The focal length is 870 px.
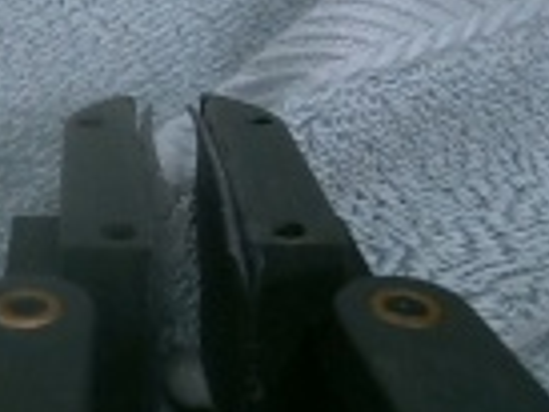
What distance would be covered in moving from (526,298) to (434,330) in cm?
5.4

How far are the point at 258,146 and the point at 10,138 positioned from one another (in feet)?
0.101

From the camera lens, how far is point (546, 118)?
5.71 inches

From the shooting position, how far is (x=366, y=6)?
0.464ft

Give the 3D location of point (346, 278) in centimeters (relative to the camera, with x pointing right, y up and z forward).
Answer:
(0.6, -0.6, 7.8)

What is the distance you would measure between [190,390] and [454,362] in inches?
1.31

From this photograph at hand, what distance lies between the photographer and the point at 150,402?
0.268ft

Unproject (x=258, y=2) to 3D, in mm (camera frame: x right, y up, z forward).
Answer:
(-3, 33, 140)

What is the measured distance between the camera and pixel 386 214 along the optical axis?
12.0 centimetres

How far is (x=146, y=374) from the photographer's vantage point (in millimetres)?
79

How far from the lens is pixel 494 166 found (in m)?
0.134

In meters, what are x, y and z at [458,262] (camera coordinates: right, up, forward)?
(0.023, -0.007, 0.121)

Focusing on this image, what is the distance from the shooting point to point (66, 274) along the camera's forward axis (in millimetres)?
76

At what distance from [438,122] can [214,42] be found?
3.4cm

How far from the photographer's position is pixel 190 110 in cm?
11.2

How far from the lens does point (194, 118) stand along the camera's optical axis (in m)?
0.106

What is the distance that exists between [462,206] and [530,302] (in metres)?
0.015
